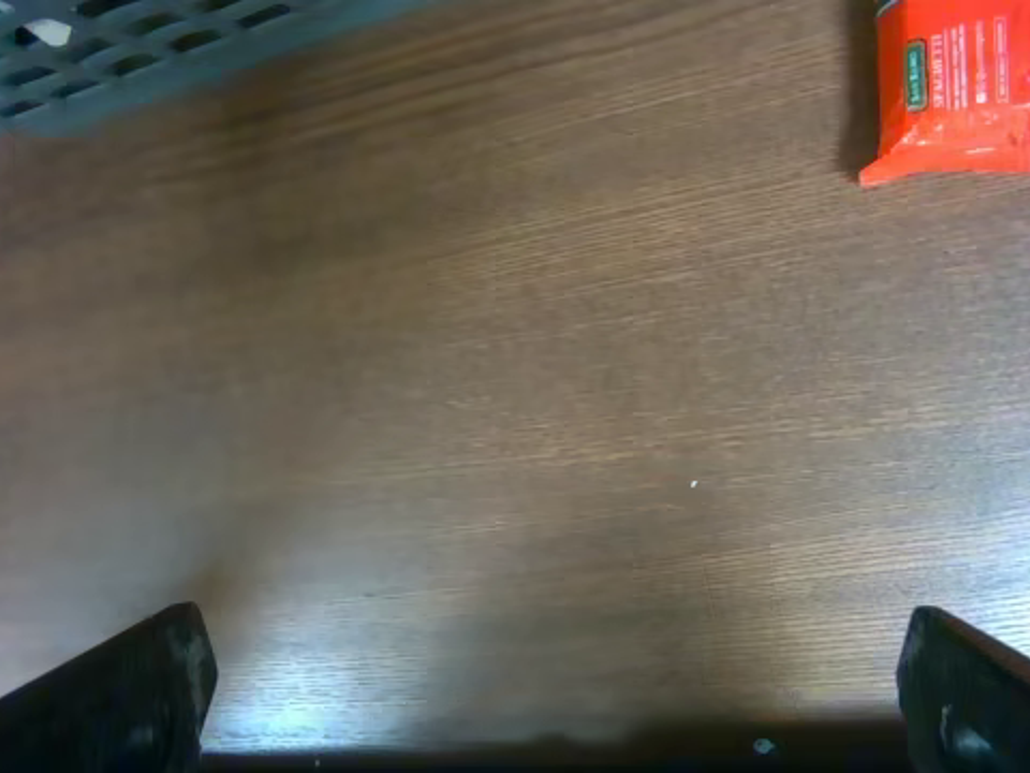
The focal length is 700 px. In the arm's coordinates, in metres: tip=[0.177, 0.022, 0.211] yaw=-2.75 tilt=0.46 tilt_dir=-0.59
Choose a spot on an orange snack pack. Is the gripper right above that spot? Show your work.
Orange snack pack: pixel (1009, 74)
Going straight down, the gripper lands at: (694, 442)
Offset right in the picture ≈ 0.108 m
Offset up in the picture ≈ 0.136 m
Picture right, in the arm's axes = (cos(yaw), sin(yaw)) = (cos(-2.75), sin(-2.75)) = (-0.924, -0.382)
Picture up, in the arm's axes = (-sin(yaw), cos(yaw)) = (0.382, -0.924)
Move = offset right × picture right + offset up × picture up = 0.108 × (-0.924, -0.382) + 0.136 × (0.382, -0.924) = (-0.048, -0.167) m
Goal = tip + move = (0.177, 0.022) + (-0.048, -0.167) = (0.129, -0.145) m
Length of the move = √((-0.048)² + (-0.167)²) = 0.174 m
Lined up (within 0.02 m)? 0.174 ≥ 0.02, so no
